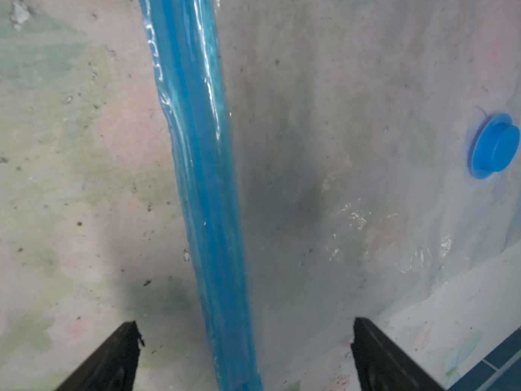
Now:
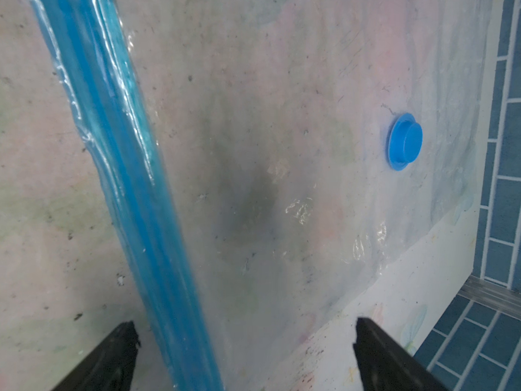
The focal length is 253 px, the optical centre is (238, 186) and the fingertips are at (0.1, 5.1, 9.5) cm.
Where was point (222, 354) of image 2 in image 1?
[261, 339]
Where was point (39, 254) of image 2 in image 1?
[122, 221]
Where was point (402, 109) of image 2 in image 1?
[498, 110]
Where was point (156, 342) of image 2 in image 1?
[203, 315]
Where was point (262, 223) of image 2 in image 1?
[324, 220]
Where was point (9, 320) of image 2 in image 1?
[93, 275]
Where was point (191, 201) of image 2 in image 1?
[260, 189]
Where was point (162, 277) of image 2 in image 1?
[217, 253]
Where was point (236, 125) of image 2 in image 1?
[314, 116]
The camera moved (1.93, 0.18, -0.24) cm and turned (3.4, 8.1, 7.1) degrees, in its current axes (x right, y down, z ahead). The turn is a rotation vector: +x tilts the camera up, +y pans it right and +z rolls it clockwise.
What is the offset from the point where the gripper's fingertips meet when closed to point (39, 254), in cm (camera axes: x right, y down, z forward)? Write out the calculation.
Match in image 1: (122, 221)
Lens distortion: small
Without the rotation = (122, 221) rotated by (-3.4, -8.1, -7.1) degrees = (81, 258)
Parallax in x = 81 - 39 = 42 px
Pixels from centre = 81 - 238 = -157 px
Depth = (focal length × move right - pixels from centre × move ahead) / parallax = (253 × 1.93 - (-157) × (-0.24)) / 42 = (488.29 - 37.68) / 42 = 450.61 / 42 = 10.7 cm
Right of the camera ≈ -8.5 cm
Down from the camera ≈ 2.7 cm
From the fingertips = (right, down, depth) - fingertips = (-8.5, 2.7, 10.7) - (0.1, 5.1, 9.5) = (-8.6, -2.4, 1.2) cm
If I closed now, would that point be between the fingertips? no
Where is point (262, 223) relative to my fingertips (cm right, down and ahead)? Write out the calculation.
Match in image 1: (324, 220)
Lens distortion: small
Without the rotation = (324, 220) rotated by (-3.4, -8.1, -7.1) degrees = (291, 225)
Parallax in x = 291 - 262 = 29 px
Pixels from centre = 291 - 238 = 53 px
Depth = (focal length × move right - pixels from centre × move ahead) / parallax = (253 × 1.93 - 53 × (-0.24)) / 29 = (488.29 - (-12.72)) / 29 = 501.01 / 29 = 17.3 cm
Right of the camera ≈ 1.6 cm
Down from the camera ≈ 2.3 cm
From the fingertips = (right, down, depth) - fingertips = (1.6, 2.3, 17.3) - (0.1, 5.1, 9.5) = (1.5, -2.8, 7.8) cm
If I closed now, would that point be between the fingertips? no
